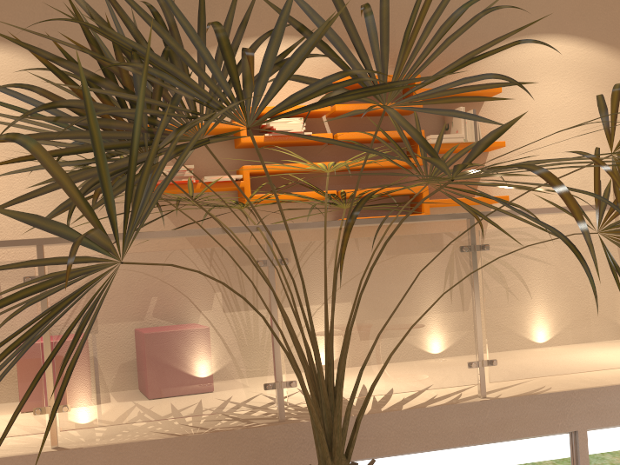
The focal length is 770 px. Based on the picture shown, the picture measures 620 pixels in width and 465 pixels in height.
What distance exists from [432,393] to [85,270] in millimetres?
2619

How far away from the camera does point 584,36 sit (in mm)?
5636

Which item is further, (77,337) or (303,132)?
(303,132)

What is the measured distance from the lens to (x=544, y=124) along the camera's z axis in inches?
217

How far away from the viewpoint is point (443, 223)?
527 centimetres

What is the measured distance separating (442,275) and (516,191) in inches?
77.9

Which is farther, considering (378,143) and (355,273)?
(378,143)

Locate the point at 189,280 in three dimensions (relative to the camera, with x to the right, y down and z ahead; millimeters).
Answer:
(-531, 210, 3360)

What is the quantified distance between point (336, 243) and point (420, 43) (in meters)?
1.12

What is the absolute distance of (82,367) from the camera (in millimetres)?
3216

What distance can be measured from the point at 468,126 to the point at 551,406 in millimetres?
2013

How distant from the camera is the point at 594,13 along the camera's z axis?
18.6ft

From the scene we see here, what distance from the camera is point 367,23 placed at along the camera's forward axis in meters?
2.24

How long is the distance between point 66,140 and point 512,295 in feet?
8.96

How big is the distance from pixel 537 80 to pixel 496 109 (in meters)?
0.39

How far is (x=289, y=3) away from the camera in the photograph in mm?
1620

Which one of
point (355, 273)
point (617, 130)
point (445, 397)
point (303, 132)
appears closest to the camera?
point (355, 273)

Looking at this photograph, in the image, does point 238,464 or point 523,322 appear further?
point 523,322

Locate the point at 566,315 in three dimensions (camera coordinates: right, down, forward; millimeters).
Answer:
(1259, 409, 3861)

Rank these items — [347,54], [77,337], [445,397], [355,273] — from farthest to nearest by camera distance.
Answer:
[445,397] → [355,273] → [347,54] → [77,337]

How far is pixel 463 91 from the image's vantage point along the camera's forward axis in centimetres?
265

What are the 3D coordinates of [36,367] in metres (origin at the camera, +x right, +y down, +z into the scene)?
(-1.15, 0.57, 3.16)

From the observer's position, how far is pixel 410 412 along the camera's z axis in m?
3.58
